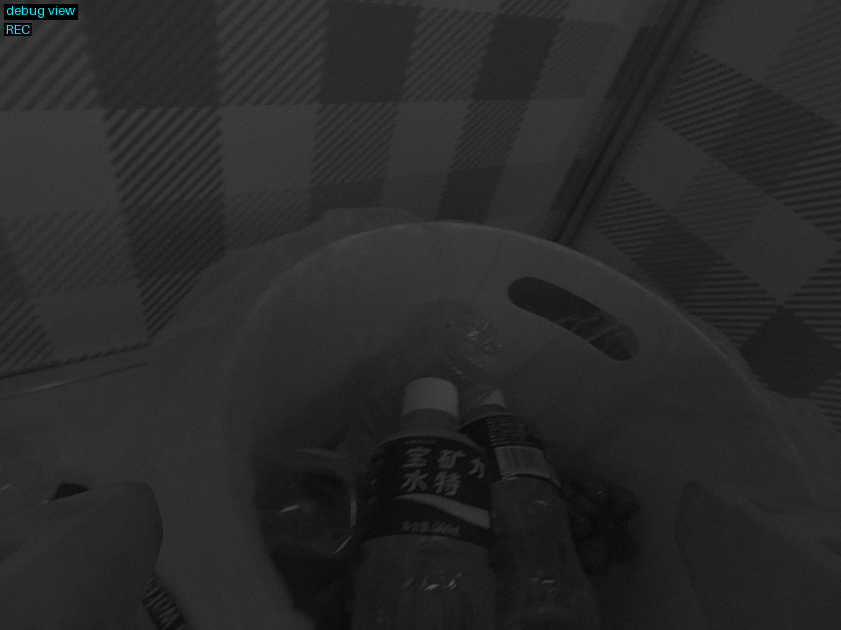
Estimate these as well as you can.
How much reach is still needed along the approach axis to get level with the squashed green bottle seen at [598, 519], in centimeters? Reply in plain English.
The squashed green bottle seen at [598, 519]: 16.0 cm.
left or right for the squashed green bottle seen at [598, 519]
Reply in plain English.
I'm going with right.
